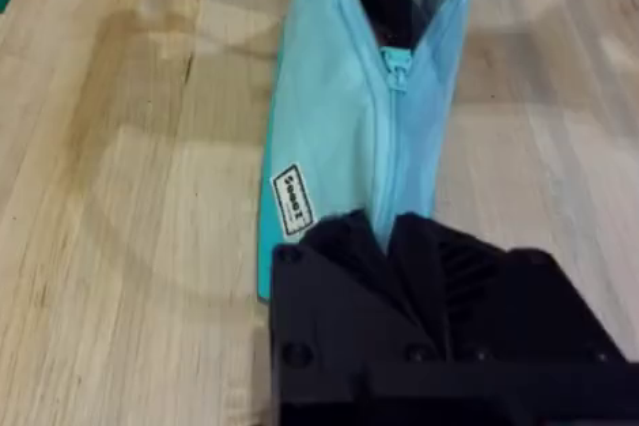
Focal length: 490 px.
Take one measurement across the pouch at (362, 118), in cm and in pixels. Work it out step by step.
Actual span: about 9.2 cm
Endpoints: (271, 105), (445, 131)
Span in pixels = sqrt((445 - 271)^2 + (131 - 105)^2) = 176 px
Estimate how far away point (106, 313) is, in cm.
25.5
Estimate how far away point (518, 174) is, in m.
0.300
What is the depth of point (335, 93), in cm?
23.1
